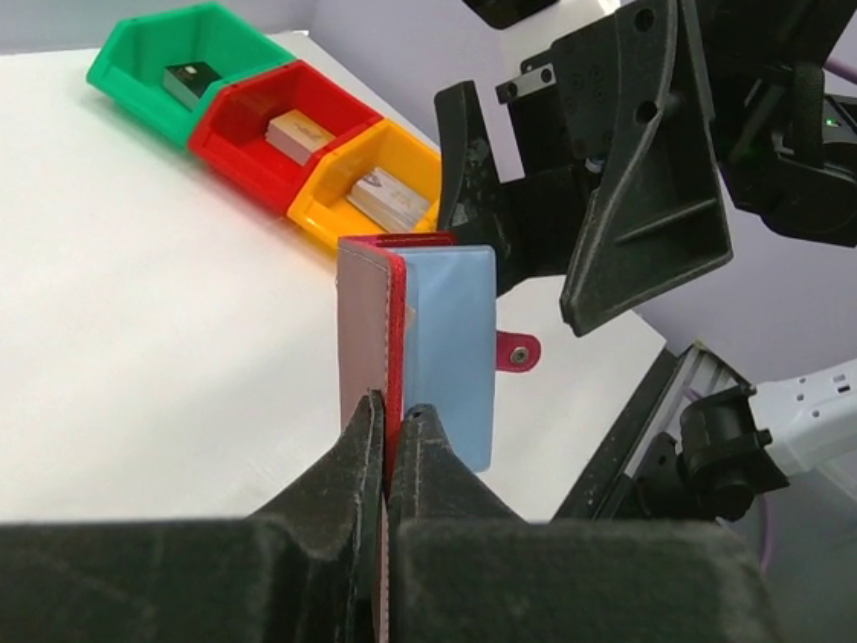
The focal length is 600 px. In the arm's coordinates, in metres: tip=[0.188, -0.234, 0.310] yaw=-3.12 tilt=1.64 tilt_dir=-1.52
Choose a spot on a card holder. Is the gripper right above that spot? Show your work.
Card holder: pixel (397, 281)
Spot straight below the gripper: below the image
Gap right in the image: about -0.017 m
Gap up in the image: about 0.006 m
Image right, in the arm's axes = (cos(yaw), sin(yaw)) = (cos(-3.12), sin(-3.12)) = (-1.000, -0.022)
Image up, in the arm's axes = (-sin(yaw), cos(yaw)) = (0.022, -1.000)
Move = gap right * image right + gap up * image up = -0.017 * (-1.000, -0.022) + 0.006 * (0.022, -1.000) = (0.017, -0.006) m
Target = tip + move = (0.188, -0.234) + (0.017, -0.006) = (0.205, -0.240) m
Length of the move = sqrt(0.017^2 + (-0.006)^2) = 0.018 m
Lined up (within 0.02 m)? 0.018 < 0.02, so yes
